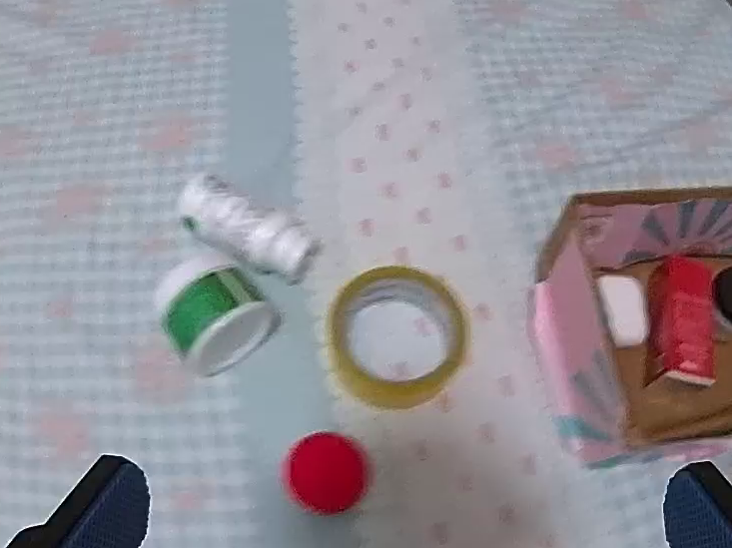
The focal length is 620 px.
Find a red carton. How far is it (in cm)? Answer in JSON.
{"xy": [681, 323], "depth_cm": 43.0}
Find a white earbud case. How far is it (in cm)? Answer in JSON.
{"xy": [624, 310], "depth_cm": 45.3}
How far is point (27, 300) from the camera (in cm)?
42.5
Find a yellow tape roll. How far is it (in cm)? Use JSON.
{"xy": [399, 335], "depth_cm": 45.5}
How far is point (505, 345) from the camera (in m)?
0.461
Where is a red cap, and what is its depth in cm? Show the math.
Pixel: (327, 470)
Opposite edges: (283, 474), (369, 474)
Size in pixels = 369 - 283 = 86 px
Actual size: about 5.4 cm
Depth = focal length * actual size / size in pixels = 620 * 5.4 / 86 = 38.9 cm
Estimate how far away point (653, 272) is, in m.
0.483
